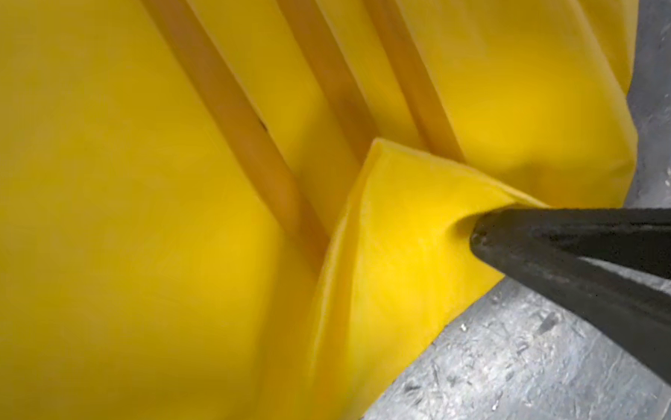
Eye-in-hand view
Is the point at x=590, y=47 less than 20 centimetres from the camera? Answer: yes
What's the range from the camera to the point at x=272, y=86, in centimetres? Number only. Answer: 13.6
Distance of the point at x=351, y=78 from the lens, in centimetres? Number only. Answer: 14.0
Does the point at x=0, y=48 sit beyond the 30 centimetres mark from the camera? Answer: no
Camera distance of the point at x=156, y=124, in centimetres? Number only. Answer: 13.1
